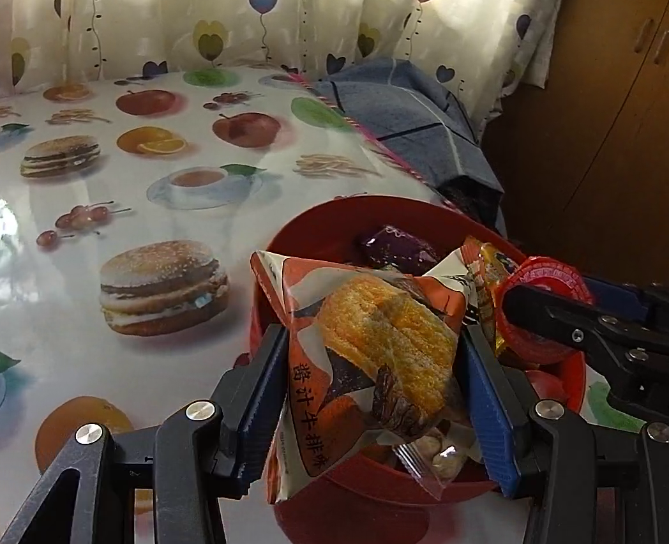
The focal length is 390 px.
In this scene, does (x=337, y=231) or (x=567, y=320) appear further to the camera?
(x=337, y=231)

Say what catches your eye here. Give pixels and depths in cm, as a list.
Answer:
- orange snack packet [367, 368]: 10.2 cm
- red bowl [309, 221]: 26.5 cm
- fruit-print tablecloth [54, 202]: 27.9 cm

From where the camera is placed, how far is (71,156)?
0.33 metres

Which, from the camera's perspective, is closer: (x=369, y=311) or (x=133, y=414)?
(x=369, y=311)

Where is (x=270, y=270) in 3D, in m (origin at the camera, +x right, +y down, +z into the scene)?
(-0.021, 0.000, 0.130)

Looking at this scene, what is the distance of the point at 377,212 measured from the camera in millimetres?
300

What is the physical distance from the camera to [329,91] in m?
0.65

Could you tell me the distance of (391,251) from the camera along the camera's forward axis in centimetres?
26.0

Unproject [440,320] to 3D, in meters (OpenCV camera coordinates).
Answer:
(0.031, 0.014, 0.112)

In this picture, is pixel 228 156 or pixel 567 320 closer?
pixel 567 320

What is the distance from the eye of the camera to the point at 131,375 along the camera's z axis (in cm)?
20.5

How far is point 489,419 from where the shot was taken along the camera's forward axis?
0.08 metres

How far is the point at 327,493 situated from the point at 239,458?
5.44 inches

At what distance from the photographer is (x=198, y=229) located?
303 millimetres

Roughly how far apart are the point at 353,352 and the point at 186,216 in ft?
0.83

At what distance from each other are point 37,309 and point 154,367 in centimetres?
9.8

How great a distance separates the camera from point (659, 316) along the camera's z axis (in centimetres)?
14.4

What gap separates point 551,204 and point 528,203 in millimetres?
71
